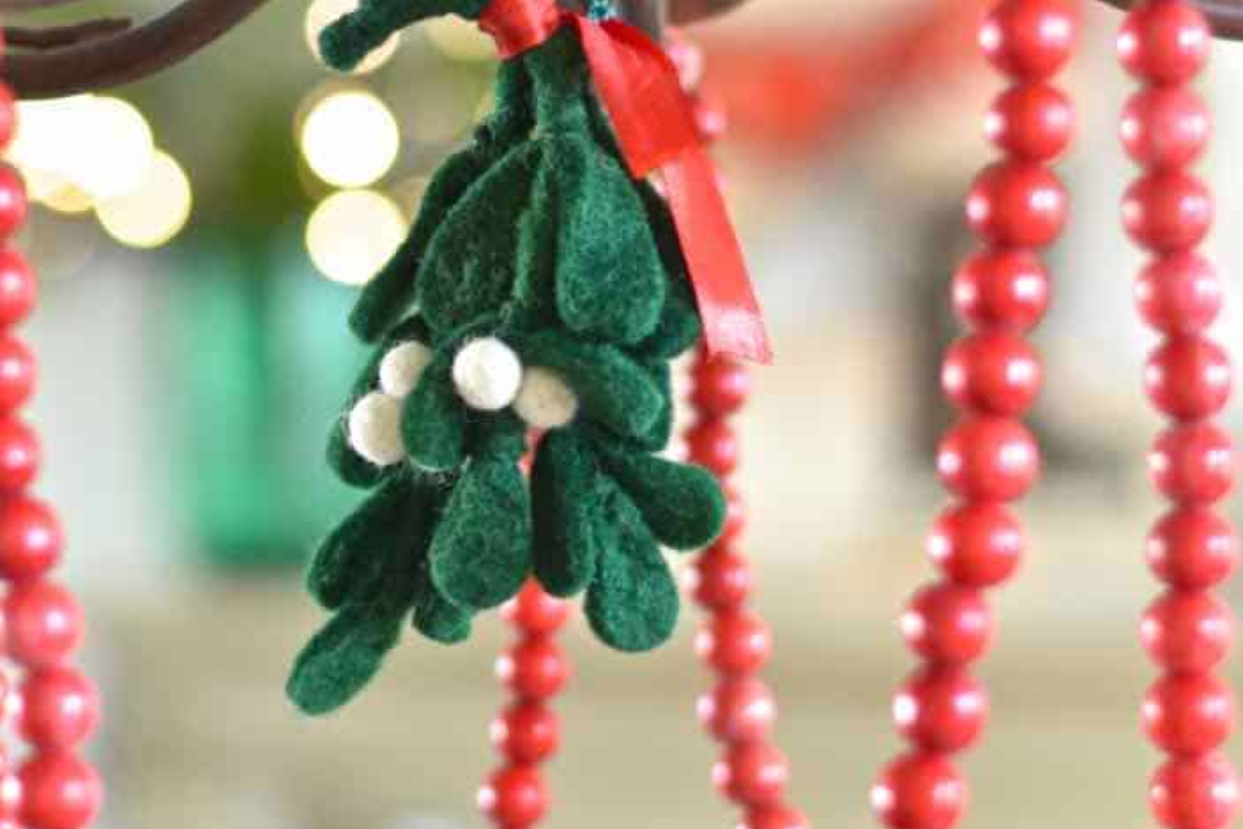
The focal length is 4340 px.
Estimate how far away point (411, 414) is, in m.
0.586
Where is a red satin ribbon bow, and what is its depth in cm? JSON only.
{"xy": [635, 126], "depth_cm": 58.7}
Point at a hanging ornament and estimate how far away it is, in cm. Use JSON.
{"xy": [518, 280], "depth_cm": 58.4}
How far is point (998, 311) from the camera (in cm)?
57.3
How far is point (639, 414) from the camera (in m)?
0.581
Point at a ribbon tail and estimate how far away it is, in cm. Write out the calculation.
Position in the image: (715, 260)
Opposite edges: (681, 151), (747, 361)
Span in the image = √((747 − 681)² + (361 − 151)²) = 220 px
Real span ≈ 3.0 cm
Distance from the camera = focal length × real span ÷ span in the image = 4340 × 3.0 ÷ 220 = 59.2 cm
